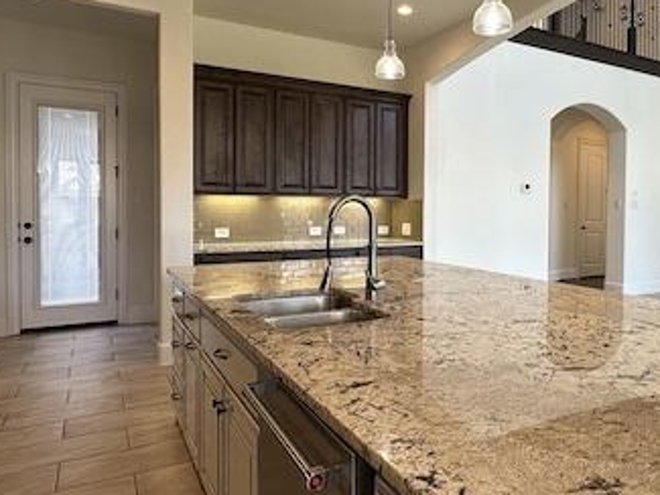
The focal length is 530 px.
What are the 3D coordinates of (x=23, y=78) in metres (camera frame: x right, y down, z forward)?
(-2.71, -1.58, 5.35)

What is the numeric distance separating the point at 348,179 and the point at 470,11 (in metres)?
1.94

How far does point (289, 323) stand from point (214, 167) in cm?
301

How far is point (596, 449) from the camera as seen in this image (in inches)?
27.8

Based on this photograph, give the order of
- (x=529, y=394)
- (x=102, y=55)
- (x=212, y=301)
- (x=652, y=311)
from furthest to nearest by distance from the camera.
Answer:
(x=102, y=55)
(x=212, y=301)
(x=652, y=311)
(x=529, y=394)

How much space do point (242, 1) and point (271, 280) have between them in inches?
117

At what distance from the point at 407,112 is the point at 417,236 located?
132 centimetres

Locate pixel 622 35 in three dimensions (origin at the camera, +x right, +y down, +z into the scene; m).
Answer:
(3.99, -2.89, 6.37)

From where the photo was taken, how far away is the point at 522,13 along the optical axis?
3.69m

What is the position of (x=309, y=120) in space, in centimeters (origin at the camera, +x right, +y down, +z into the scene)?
(-14, -122, 506)

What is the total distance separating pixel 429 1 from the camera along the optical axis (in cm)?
407

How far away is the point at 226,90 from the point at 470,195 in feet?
8.60

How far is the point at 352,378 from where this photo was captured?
3.50ft

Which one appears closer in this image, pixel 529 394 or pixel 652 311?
pixel 529 394

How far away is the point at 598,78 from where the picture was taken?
6.09 meters

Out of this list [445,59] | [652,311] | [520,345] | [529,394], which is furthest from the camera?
[445,59]

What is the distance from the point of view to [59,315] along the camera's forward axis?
18.8 feet

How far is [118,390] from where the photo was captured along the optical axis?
3861 mm

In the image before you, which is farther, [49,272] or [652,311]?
[49,272]

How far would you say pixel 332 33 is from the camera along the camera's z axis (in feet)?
16.8

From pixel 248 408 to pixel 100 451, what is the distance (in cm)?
182

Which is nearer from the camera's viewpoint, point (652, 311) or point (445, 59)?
point (652, 311)

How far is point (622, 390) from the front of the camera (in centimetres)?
91
